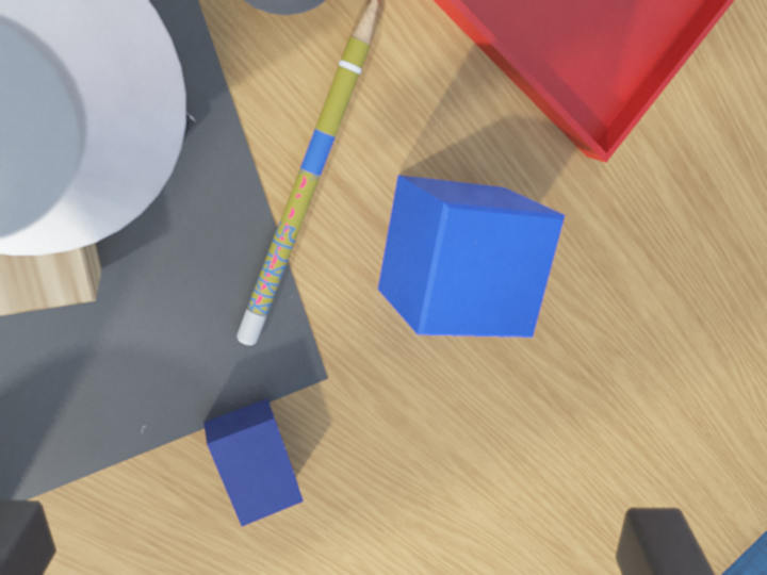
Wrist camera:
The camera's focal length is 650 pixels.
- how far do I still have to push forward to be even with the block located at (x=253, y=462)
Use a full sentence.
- Ignoring sideways offset, the block located at (x=253, y=462) is ahead of the fingertips along the approach axis by 112 mm.
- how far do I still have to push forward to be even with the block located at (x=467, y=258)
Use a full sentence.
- Ignoring sideways offset, the block located at (x=467, y=258) is ahead of the fingertips along the approach axis by 114 mm.
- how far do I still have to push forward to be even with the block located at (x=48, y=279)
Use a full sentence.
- Ignoring sideways offset, the block located at (x=48, y=279) is ahead of the fingertips along the approach axis by 87 mm.
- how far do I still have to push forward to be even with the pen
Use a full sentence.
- Ignoring sideways offset, the pen is ahead of the fingertips along the approach axis by 139 mm.
